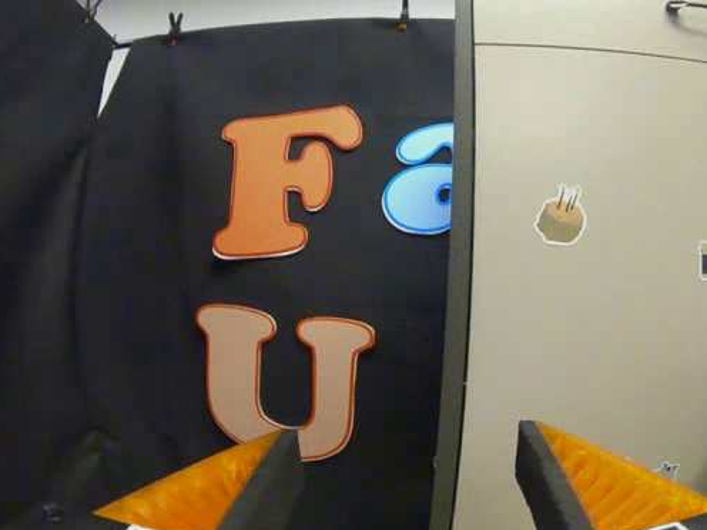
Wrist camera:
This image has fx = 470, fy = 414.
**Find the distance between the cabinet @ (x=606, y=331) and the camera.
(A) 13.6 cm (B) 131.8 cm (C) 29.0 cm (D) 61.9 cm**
(C)

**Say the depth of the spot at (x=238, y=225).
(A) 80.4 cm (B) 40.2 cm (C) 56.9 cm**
(A)

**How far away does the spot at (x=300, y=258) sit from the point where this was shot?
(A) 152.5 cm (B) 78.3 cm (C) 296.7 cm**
(B)

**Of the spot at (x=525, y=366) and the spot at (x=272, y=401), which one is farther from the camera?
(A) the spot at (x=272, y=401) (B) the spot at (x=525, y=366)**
(A)

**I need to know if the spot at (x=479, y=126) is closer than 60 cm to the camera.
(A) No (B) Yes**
(B)

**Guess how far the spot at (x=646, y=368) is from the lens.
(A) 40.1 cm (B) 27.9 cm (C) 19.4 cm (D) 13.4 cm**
(B)

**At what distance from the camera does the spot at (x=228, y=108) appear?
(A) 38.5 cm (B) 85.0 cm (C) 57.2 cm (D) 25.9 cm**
(B)

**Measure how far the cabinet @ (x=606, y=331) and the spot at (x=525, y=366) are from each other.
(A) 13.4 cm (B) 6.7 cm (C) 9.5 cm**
(B)

